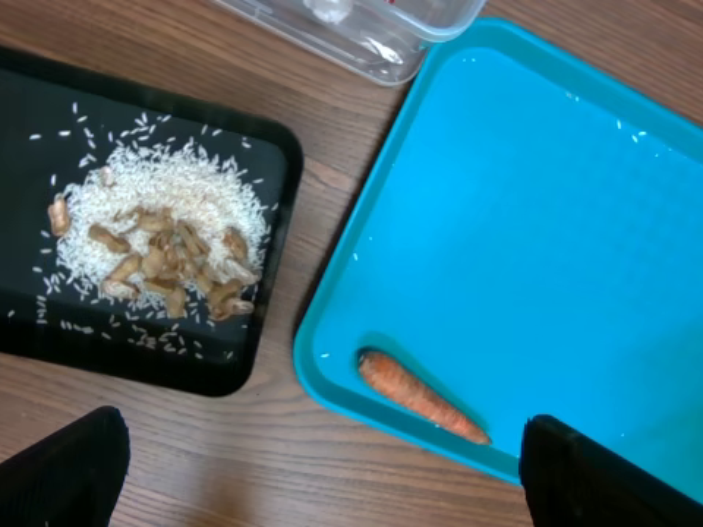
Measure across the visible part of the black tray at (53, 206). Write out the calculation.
True size ≈ 20.2 cm
Endpoints: (18, 354), (86, 70)
Apparent size = √((86 - 18)² + (354 - 70)²) = 292 px
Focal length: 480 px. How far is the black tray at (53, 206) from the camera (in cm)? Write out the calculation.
Distance = focal length · true size / apparent size = 480 · 20.2 / 292 = 33.2 cm
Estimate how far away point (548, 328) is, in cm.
37.5
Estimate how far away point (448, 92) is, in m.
0.342
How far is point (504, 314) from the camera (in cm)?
37.0
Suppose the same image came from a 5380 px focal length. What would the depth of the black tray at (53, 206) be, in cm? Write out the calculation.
Distance = focal length · true size / apparent size = 5380 · 20.2 / 292 = 372.2 cm
